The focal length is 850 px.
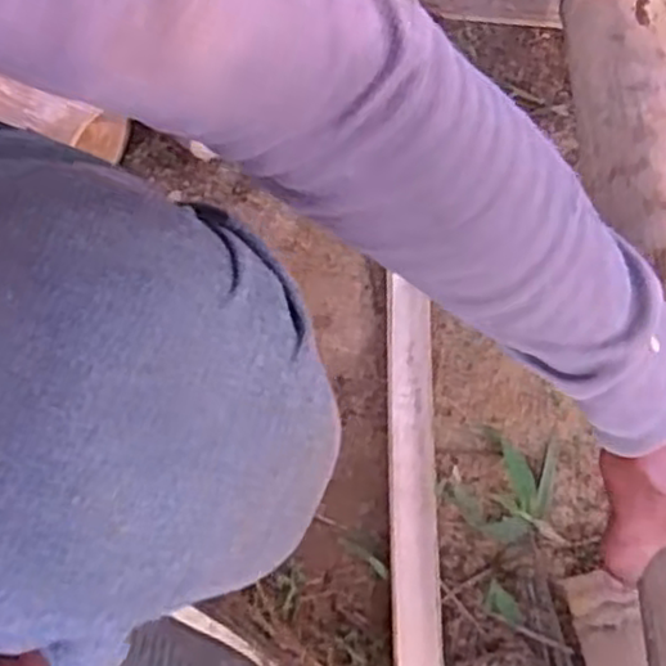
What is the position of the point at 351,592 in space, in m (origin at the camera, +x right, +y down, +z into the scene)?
(0.016, 0.169, 0.628)

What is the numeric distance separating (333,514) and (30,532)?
1.376ft

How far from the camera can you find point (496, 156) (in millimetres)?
328

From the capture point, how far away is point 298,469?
285 mm

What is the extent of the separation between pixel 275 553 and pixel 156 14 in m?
0.17

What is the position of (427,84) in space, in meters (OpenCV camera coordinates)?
(0.035, -0.092, 0.301)

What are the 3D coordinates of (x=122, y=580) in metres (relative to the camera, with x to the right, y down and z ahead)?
(-0.055, 0.063, 0.253)

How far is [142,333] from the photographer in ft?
0.83

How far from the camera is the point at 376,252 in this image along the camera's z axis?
1.212 feet

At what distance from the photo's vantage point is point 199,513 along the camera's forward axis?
0.831 ft

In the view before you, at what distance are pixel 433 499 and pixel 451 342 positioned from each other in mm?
117

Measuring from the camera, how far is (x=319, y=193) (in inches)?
13.74

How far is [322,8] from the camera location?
0.875 ft

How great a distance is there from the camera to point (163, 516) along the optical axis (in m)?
0.25

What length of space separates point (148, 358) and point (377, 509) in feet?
1.39

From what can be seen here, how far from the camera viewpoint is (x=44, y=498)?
0.808 ft
